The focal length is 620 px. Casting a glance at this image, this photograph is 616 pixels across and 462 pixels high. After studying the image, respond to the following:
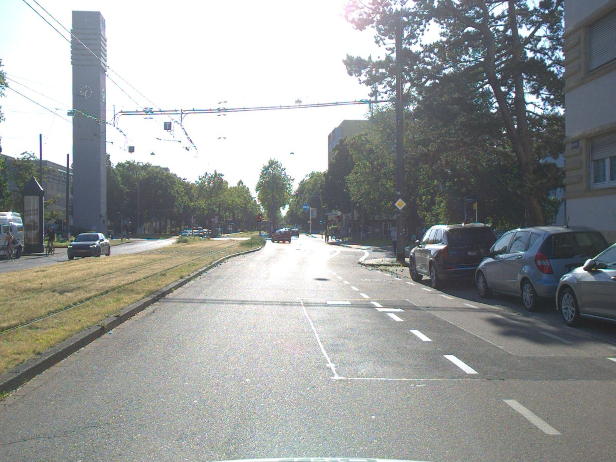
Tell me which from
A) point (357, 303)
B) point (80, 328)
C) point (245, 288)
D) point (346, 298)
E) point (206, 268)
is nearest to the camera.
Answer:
point (80, 328)

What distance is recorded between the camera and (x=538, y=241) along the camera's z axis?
40.5 ft

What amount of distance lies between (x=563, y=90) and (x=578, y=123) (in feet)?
4.33

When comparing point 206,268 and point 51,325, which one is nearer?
point 51,325

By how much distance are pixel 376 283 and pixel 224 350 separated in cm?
1137

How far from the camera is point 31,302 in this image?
11210mm

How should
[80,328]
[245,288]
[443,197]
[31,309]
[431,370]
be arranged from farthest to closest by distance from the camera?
[443,197], [245,288], [31,309], [80,328], [431,370]

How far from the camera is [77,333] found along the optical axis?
826 cm

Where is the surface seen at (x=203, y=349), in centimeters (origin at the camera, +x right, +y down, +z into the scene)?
(-133, 143, 786)

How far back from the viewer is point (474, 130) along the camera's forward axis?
29909 mm

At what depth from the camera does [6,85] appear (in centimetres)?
6196

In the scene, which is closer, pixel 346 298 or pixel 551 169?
pixel 346 298

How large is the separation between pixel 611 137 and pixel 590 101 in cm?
135

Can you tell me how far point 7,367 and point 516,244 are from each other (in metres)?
10.3

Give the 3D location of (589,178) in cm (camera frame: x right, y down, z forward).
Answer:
(818, -145, 1824)

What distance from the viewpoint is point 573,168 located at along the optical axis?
62.3 ft

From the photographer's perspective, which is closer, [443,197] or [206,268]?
[206,268]

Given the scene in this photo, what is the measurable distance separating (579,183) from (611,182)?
147cm

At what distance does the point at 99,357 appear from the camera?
737 cm

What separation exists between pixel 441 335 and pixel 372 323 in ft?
4.57

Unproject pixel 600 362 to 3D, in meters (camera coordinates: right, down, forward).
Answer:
(3.47, 1.48, 7.46)

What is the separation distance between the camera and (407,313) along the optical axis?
11.7 meters

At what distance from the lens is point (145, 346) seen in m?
8.06
